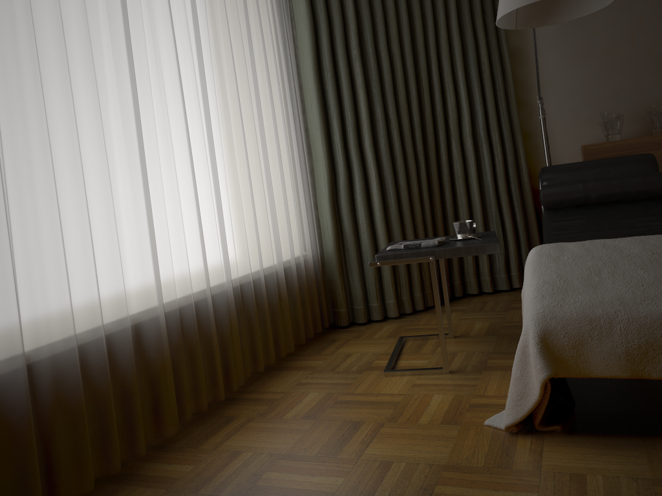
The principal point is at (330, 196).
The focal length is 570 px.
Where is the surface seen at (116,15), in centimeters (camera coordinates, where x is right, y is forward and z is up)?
(-76, 202, 64)

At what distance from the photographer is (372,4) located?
11.6ft

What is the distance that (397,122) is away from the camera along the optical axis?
3532 millimetres

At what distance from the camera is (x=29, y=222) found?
5.29 ft

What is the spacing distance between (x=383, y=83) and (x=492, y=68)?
2.81ft

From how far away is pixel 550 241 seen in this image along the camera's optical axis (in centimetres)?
280

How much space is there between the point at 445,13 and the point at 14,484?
341 cm

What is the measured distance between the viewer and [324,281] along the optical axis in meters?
3.40

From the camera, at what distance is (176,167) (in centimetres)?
227

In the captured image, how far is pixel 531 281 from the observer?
1907mm

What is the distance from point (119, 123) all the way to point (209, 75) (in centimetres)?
64

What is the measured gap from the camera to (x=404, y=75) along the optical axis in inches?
143

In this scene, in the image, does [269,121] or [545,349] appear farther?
[269,121]

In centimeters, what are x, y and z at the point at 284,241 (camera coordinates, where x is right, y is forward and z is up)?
(-25, 300, -23)

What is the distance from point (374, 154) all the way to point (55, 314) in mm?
2160

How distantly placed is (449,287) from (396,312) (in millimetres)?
499

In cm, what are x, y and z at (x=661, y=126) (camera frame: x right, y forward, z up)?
(201, 348, 43)

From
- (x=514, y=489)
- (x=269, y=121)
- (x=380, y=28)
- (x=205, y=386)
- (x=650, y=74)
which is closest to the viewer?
(x=514, y=489)

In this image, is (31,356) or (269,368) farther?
(269,368)

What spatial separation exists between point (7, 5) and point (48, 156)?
1.45 ft

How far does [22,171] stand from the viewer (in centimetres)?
161

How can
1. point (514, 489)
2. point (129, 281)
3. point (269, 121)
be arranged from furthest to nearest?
point (269, 121) → point (129, 281) → point (514, 489)

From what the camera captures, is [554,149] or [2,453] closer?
[2,453]
